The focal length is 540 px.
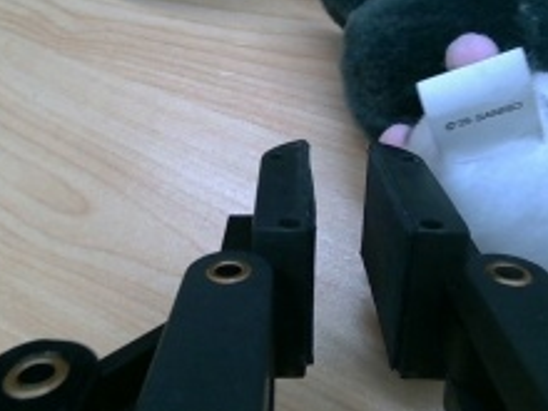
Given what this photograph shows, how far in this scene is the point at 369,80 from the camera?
0.430 feet

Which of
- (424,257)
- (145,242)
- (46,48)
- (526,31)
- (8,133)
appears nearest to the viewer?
(424,257)

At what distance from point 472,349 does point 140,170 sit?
115 mm

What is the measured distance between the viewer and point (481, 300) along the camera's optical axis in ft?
0.217

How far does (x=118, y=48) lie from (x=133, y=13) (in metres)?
0.019

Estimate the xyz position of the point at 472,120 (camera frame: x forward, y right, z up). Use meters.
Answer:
(0.092, 0.034, 0.015)

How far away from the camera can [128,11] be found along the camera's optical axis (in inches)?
7.91

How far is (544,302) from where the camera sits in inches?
2.56

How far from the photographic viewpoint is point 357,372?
0.414 feet

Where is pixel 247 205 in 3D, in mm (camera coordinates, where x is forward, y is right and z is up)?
(151, -7, 0)

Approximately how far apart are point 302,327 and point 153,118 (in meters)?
0.110

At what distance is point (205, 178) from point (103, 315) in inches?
1.82

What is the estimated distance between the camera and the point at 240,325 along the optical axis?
63 mm

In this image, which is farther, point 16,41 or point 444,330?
point 16,41

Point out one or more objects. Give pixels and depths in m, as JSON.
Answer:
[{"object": "plush toy", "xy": [514, 143], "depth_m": 0.091}]

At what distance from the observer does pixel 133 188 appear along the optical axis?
15.8 centimetres

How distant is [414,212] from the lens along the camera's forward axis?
0.076 metres

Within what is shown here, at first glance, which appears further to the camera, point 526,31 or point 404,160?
point 526,31
